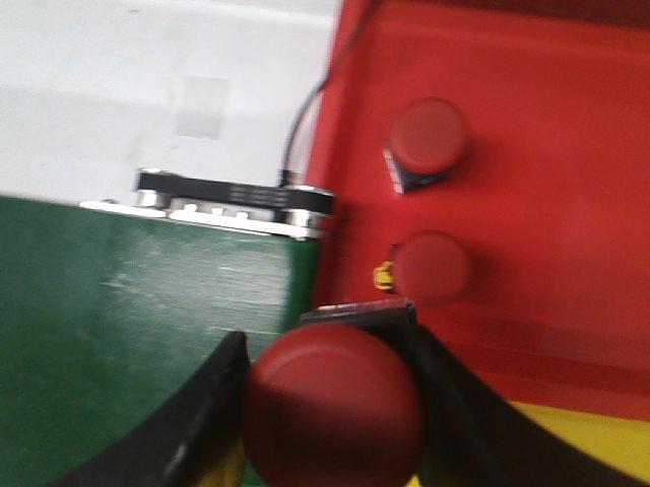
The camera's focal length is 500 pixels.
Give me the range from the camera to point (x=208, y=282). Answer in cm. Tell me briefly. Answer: Point (x=208, y=282) appears at a camera distance of 25.3 centimeters.
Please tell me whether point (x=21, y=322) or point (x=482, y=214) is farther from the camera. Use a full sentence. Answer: Between point (x=21, y=322) and point (x=482, y=214), the one lying at greater depth is point (x=482, y=214).
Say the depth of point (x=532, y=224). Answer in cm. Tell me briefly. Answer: Point (x=532, y=224) appears at a camera distance of 30.9 centimeters.
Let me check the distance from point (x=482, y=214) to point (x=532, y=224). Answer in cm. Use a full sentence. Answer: A string stretched from point (x=482, y=214) to point (x=532, y=224) would measure 3.0 centimeters.
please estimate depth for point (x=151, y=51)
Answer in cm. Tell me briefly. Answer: The depth at point (x=151, y=51) is 33.7 centimeters.
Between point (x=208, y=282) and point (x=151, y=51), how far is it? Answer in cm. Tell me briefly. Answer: Straight-line distance, point (x=151, y=51) to point (x=208, y=282): 17.8 centimeters.
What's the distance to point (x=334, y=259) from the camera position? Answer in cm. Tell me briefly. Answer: The range from the camera to point (x=334, y=259) is 31.6 centimeters.
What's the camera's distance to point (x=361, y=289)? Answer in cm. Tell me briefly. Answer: Along the camera's viewing axis, point (x=361, y=289) is 31.3 centimeters out.
